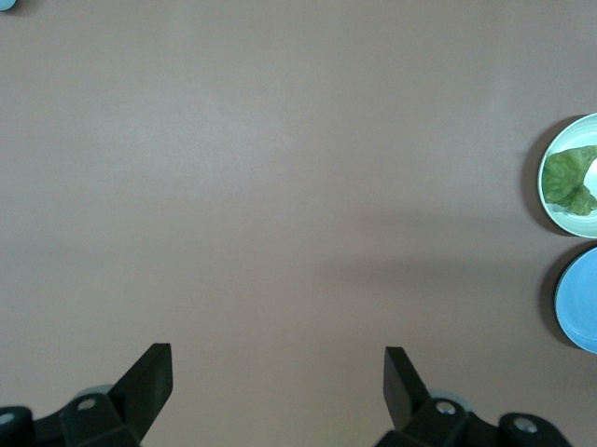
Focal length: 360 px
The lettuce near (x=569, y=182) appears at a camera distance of 0.562 metres.
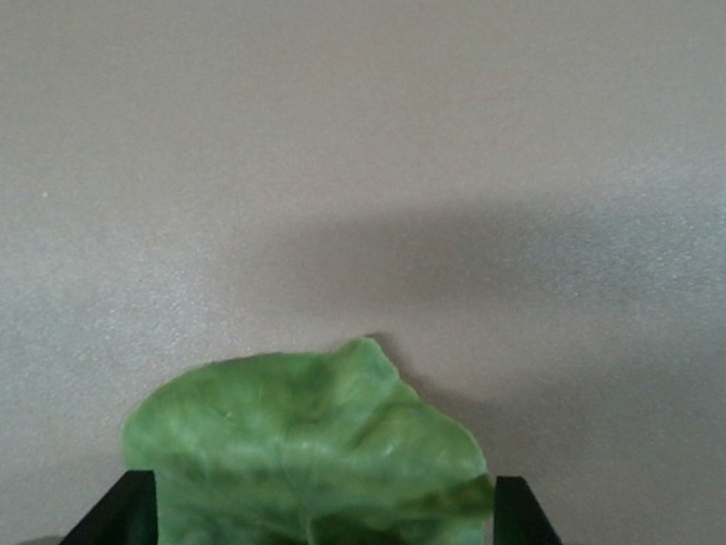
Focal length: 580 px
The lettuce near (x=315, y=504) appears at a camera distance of 0.154 metres.
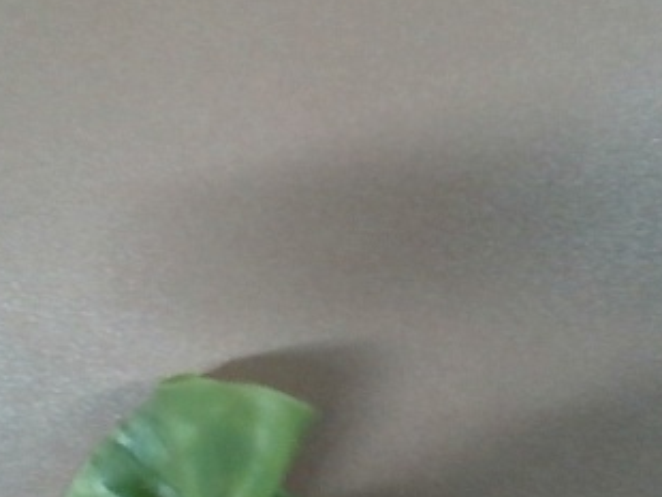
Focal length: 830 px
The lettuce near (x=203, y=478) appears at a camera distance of 0.142 metres.
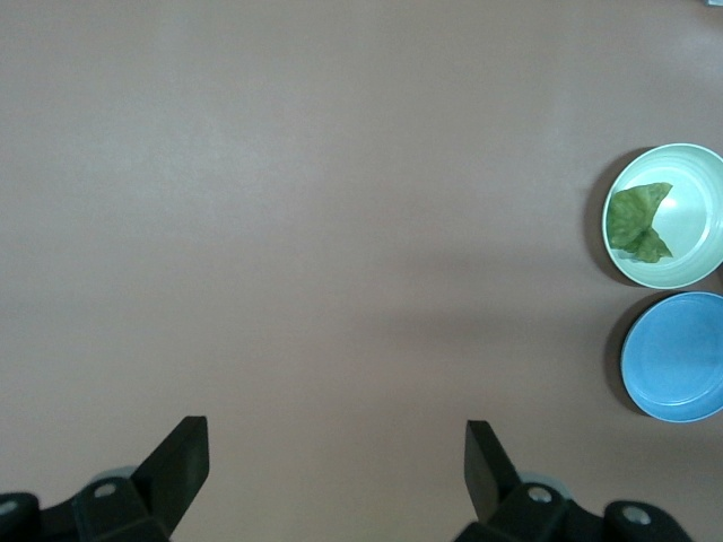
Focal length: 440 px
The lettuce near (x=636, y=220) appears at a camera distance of 0.589 metres.
